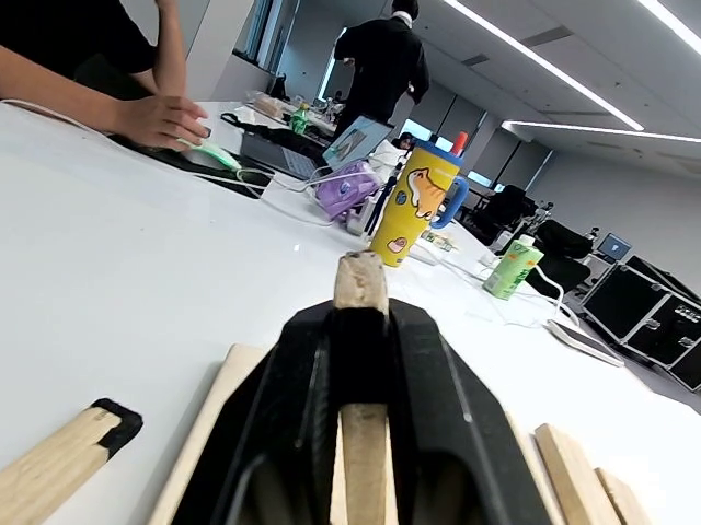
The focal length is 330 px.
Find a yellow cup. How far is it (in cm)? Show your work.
Location: (432, 168)
Edges: (393, 266), (449, 153)
Size in pixels = √((449 - 393)² + (266 - 153)²) = 126 px
True size ≈ 20.2 cm
Distance from the camera = focal length × true size / size in pixels = 330 × 20.2 / 126 = 52.9 cm
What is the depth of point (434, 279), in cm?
63.8
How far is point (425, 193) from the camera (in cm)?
53.0
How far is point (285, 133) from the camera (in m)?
1.19
